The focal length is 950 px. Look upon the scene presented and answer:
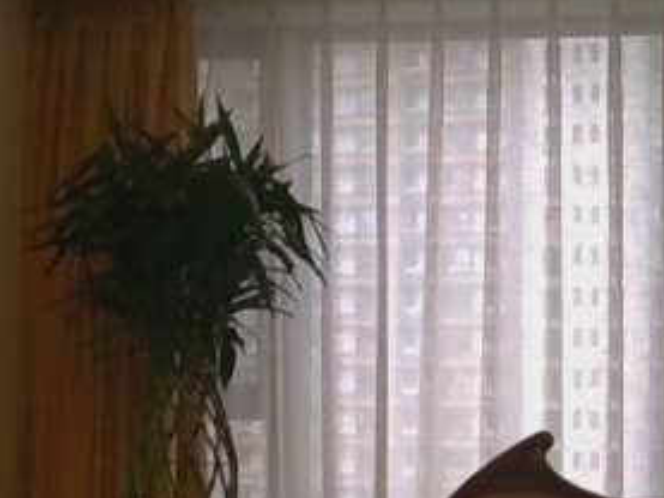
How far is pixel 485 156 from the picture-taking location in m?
3.143

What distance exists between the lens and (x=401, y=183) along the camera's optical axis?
3192 millimetres

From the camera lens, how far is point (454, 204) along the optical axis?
314.5cm

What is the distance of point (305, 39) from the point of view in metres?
3.325

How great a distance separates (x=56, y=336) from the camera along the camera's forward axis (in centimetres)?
319.8

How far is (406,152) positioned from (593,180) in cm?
62.6

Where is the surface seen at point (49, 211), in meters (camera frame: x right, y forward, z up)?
(-0.895, 3.212, 0.107)

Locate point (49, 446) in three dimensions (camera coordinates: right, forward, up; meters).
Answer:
(-0.907, 3.139, -0.646)

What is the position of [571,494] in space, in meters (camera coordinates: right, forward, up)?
(0.628, 2.378, -0.645)

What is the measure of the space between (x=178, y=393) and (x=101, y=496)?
83.1 centimetres

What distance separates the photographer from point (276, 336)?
3.237m

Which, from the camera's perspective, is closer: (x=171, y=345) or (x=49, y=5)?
(x=171, y=345)

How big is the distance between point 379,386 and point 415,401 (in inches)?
5.06

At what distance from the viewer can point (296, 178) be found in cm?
326.3

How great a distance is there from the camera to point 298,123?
10.821 ft

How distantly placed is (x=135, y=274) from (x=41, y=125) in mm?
1074

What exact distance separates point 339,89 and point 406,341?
875 mm

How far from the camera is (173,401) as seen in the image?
8.185 feet

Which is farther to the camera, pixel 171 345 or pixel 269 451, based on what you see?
pixel 269 451

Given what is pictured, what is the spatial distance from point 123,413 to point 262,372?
465 mm
